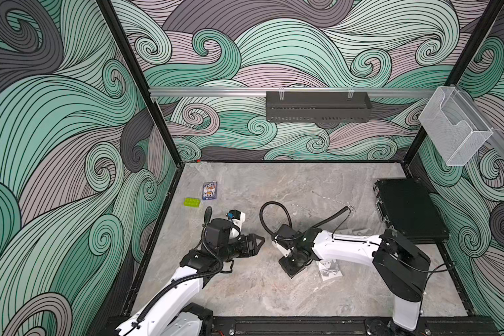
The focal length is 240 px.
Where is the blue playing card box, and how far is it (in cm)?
(210, 189), 110.4 cm
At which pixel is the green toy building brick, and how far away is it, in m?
(194, 203), 1.055 m
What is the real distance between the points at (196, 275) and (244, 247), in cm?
19.4
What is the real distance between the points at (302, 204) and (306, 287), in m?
0.356
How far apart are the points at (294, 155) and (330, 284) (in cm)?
65.8
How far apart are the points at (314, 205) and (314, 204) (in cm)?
0.3
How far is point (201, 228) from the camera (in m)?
0.995
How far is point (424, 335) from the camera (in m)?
0.735
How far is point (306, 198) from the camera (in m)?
1.097
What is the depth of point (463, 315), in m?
0.793
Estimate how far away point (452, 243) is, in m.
0.957
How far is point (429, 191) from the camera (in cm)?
109.6
